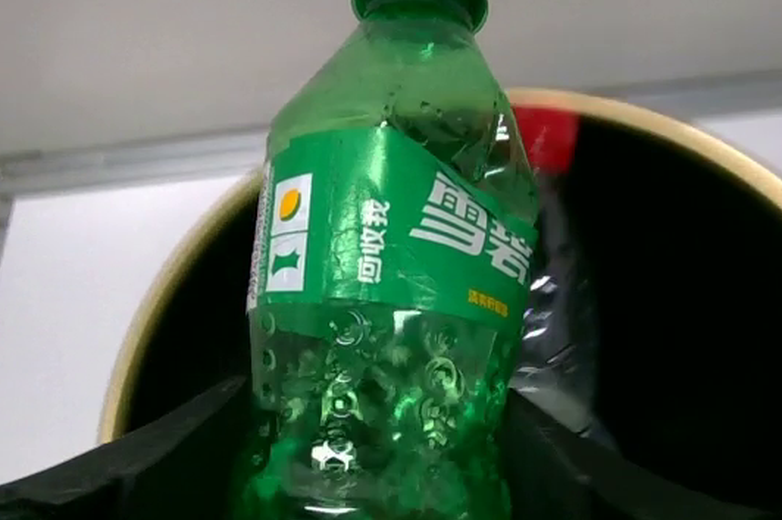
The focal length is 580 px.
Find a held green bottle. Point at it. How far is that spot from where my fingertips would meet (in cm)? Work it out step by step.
Where the fingertips would meet: at (368, 396), depth ≈ 14.9 cm
Held green bottle: at (384, 341), depth ≈ 11.9 cm
Ahead = object depth - fingertip depth = 11.9 - 14.9 = -3.0 cm
Right of the fingertips ≈ 0.4 cm
Down from the fingertips ≈ -1.5 cm
Straight-line distance = √(ahead² + right² + down²) = √((-3.0)² + 0.4² + (-1.5)²) = 3.4 cm
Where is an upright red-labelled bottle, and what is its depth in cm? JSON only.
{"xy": [554, 310], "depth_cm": 18.4}
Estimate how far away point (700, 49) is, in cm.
49.3
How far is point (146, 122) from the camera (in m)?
0.548
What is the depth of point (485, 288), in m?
0.129
